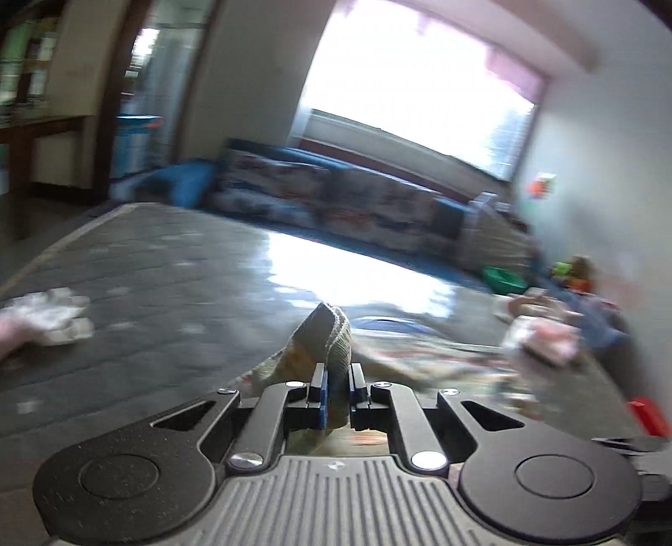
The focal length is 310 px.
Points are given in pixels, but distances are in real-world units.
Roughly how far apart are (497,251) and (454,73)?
5.873 ft

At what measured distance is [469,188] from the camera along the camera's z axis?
2655 mm

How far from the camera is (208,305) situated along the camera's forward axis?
0.378 metres

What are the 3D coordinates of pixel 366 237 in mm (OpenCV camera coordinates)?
(167, -341, 1850)

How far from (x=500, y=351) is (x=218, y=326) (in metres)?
0.472

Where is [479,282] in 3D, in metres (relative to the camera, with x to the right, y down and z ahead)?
(0.909, -0.079, 1.860)

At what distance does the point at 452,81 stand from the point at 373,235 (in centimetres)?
190.3

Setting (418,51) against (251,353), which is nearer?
(251,353)

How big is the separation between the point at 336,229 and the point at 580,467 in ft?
6.024

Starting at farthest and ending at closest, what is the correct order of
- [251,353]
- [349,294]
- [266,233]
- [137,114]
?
[137,114] → [266,233] → [349,294] → [251,353]

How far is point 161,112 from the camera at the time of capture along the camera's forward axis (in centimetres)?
301.1

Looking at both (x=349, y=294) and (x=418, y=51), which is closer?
(x=349, y=294)

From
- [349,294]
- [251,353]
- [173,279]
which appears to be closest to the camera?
[251,353]

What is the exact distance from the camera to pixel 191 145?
1815 mm

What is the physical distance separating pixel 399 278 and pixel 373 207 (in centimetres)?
132.5

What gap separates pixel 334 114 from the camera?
2469mm

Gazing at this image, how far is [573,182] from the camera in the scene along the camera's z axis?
188.3 centimetres

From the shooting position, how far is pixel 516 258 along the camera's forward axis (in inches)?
77.75

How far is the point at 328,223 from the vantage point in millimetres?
1839

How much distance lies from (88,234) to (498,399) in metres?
0.722

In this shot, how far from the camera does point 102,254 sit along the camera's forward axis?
1.270 ft

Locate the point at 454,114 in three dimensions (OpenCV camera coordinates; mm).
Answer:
(1101, -1709, 2460)

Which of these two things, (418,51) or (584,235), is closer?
(584,235)
